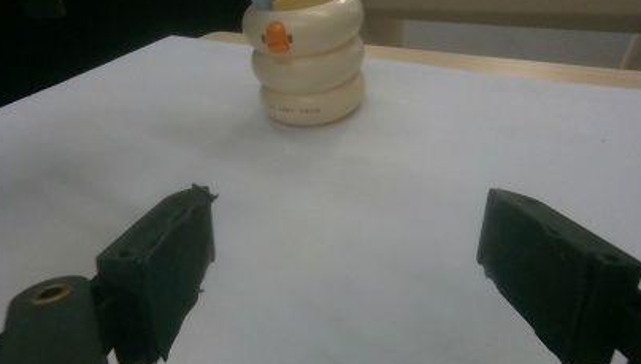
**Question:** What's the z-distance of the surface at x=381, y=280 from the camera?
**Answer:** 19.0 centimetres.

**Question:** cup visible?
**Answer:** Yep.

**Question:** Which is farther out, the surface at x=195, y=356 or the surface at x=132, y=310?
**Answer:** The surface at x=195, y=356.

